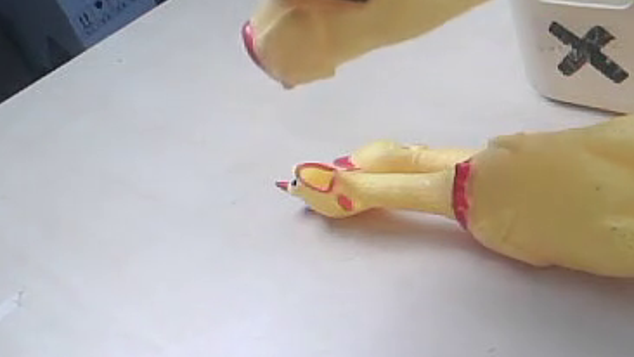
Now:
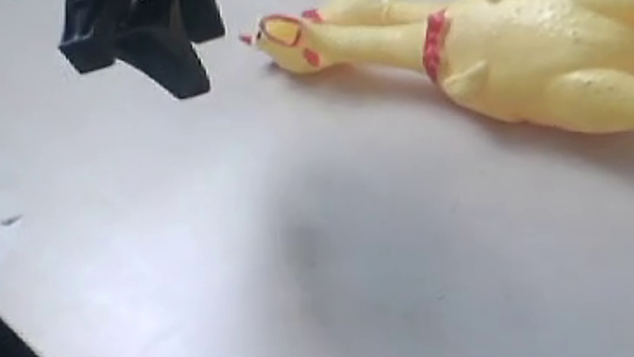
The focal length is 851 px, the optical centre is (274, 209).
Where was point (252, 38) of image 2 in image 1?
[287, 185]
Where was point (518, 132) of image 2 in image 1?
[548, 275]
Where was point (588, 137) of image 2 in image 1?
[617, 280]
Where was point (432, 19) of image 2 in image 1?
[459, 168]
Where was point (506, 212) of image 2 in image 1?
[541, 354]
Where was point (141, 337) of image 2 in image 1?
out of view
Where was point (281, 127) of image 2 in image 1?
[317, 270]
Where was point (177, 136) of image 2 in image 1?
[217, 279]
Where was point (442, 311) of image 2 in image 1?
out of view
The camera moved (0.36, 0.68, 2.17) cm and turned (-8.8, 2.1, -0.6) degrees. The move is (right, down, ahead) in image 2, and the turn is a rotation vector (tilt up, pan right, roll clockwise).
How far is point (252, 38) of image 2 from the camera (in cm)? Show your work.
Match in image 1: (287, 185)
Lens distortion: small
Corrected for the turn = (287, 185) rotated by (8.8, -2.1, 0.6) degrees = (257, 53)
Parallax in y = 53 − 38 = 15 px
Pixels from centre = 53 − 209 = -156 px
Depth = (focal length × move down − pixels from centre × move ahead) / parallax = (851 × 0.68 − (-156) × 2.17) / 15 = (578.68 − (-338.52)) / 15 = 917.2 / 15 = 61.1 cm
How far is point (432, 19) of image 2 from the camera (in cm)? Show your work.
Match in image 1: (459, 168)
Lens distortion: small
Corrected for the turn = (459, 168) rotated by (8.8, -2.1, 0.6) degrees = (431, 38)
Parallax in y = 38 − 19 = 19 px
Pixels from centre = 38 − 209 = -171 px
Depth = (focal length × move down − pixels from centre × move ahead) / parallax = (851 × 0.68 − (-171) × 2.17) / 19 = (578.68 − (-371.07)) / 19 = 949.75 / 19 = 50.0 cm
